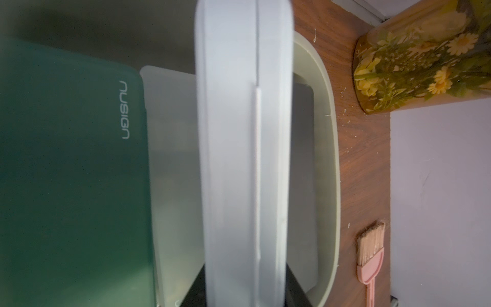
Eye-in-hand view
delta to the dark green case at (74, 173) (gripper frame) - left 0.084 m; up 0.046 m; forward 0.011 m
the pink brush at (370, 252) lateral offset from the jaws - right 0.285 m
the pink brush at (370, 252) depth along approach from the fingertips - 0.199 m
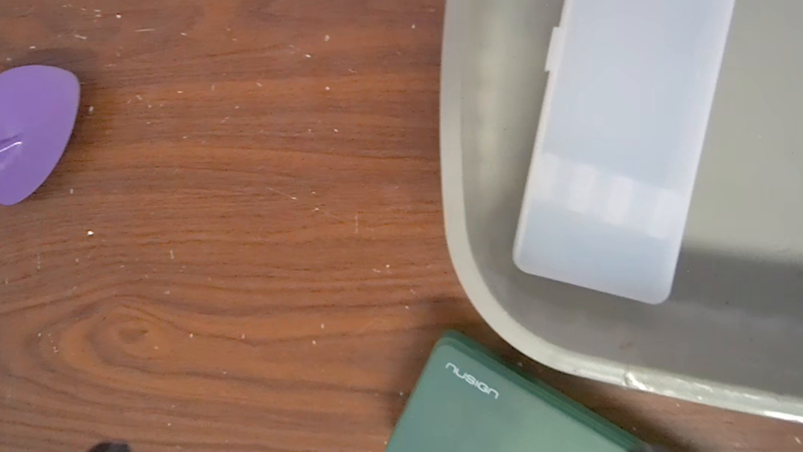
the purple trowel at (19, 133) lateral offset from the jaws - left 0.219 m
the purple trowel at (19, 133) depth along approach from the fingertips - 0.220 m
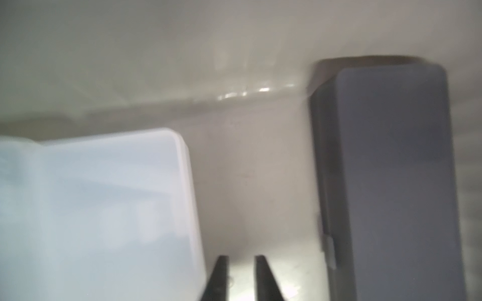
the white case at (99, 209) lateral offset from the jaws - left 0.073 m
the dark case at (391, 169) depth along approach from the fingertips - 0.027 m
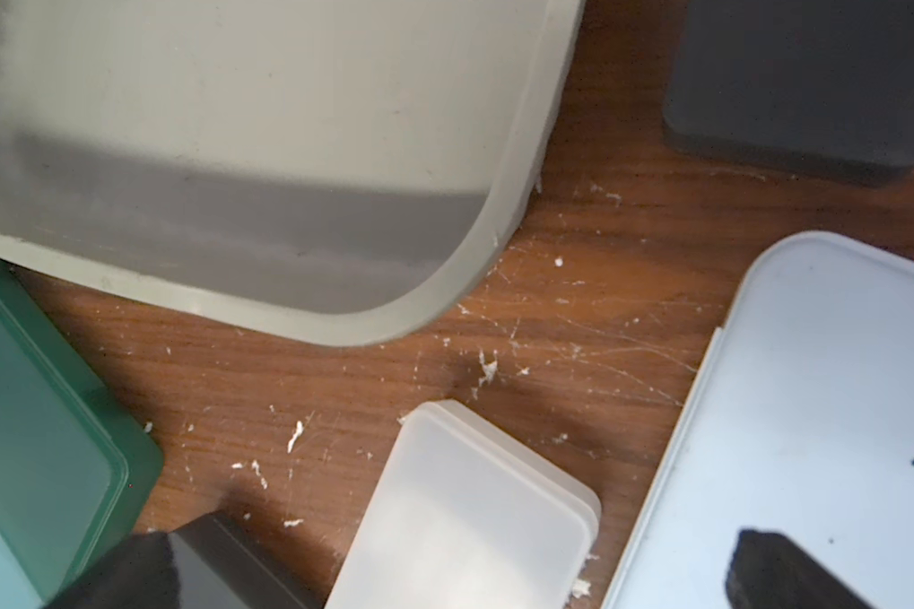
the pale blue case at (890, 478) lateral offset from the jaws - right 0.113 m
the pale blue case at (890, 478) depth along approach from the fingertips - 0.044 m
